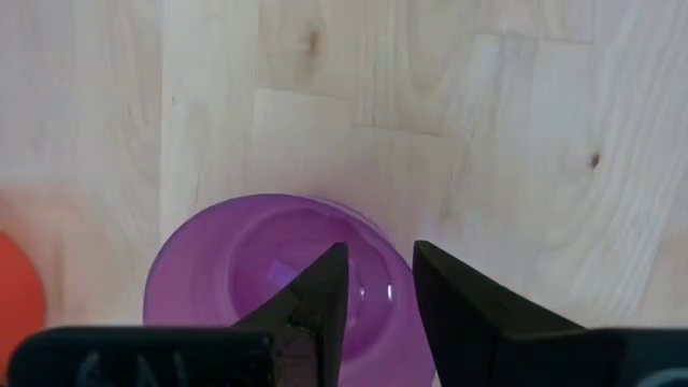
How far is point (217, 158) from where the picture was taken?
0.166 metres

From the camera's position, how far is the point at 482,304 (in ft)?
0.215

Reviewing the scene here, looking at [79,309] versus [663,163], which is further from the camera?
[79,309]

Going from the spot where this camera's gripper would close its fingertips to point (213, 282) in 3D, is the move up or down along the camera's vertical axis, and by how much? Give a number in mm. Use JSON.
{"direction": "down", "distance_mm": 22}

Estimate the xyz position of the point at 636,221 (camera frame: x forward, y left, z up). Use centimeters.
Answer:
(14.5, -12.3, -1.1)

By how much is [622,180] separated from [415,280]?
107 millimetres

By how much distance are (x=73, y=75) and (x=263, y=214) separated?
117mm

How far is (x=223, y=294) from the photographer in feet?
0.544

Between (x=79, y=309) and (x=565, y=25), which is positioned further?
(x=79, y=309)

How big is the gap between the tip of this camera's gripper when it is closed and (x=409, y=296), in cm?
6.2

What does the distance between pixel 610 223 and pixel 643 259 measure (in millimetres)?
22

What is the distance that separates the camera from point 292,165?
16.1 centimetres

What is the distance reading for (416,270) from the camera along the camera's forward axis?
100 millimetres

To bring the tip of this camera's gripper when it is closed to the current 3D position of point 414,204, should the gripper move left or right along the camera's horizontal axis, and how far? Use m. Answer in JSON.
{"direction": "right", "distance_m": 0.020}

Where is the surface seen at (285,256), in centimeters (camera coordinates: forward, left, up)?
(16.3, 2.9, -2.8)

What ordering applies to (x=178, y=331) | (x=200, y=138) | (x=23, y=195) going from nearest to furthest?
1. (x=178, y=331)
2. (x=200, y=138)
3. (x=23, y=195)

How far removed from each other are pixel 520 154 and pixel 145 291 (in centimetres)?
18.8

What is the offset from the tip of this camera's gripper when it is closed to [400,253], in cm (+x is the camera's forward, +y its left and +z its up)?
(5.3, -1.5, -0.8)

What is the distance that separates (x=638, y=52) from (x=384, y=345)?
0.162 meters

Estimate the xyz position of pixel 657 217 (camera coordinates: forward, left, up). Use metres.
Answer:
(0.143, -0.130, -0.009)

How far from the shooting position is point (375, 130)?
15.3 cm

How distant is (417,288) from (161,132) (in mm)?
142

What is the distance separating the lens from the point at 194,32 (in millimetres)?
155

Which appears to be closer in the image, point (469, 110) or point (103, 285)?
point (469, 110)

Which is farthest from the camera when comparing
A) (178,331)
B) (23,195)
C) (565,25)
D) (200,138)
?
(23,195)

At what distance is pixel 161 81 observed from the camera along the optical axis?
16.2cm

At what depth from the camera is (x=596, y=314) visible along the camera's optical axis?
156mm
